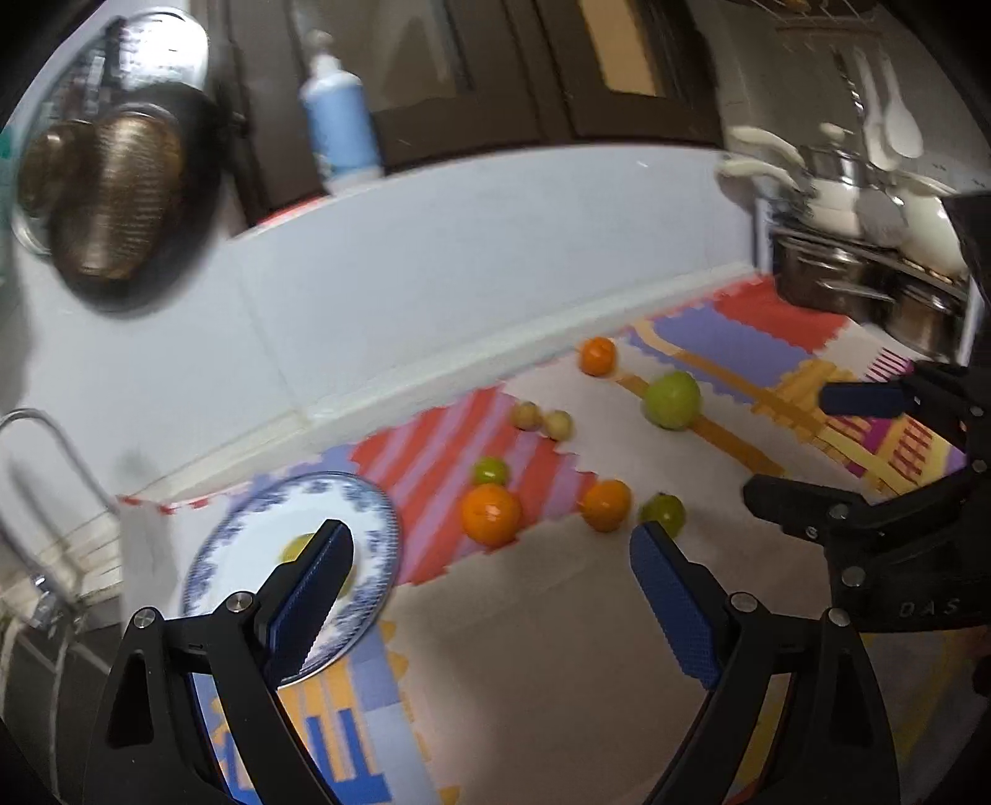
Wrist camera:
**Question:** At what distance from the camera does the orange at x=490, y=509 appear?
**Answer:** 24 cm.

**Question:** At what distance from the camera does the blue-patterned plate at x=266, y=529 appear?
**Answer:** 30 cm.

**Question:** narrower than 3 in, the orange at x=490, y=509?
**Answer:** Yes.

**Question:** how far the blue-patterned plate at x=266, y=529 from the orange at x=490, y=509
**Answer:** 22 cm.

